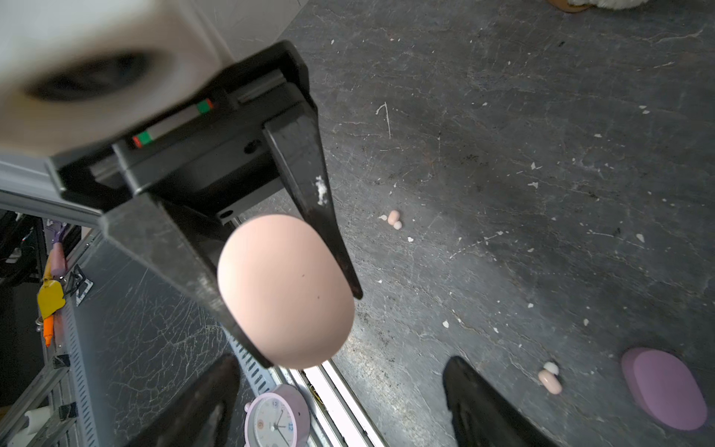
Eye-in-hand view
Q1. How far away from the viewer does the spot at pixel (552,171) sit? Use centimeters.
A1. 31.9

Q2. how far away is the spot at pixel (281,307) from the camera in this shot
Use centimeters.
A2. 8.7

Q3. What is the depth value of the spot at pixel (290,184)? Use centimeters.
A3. 9.9

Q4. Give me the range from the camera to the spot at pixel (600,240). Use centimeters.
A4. 28.6

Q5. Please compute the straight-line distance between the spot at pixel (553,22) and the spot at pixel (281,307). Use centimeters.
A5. 52.7

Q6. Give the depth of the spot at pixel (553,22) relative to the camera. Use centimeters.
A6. 36.5

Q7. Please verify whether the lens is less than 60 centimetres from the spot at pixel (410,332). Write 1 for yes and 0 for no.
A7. 1

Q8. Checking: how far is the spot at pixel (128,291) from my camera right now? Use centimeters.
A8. 55.3

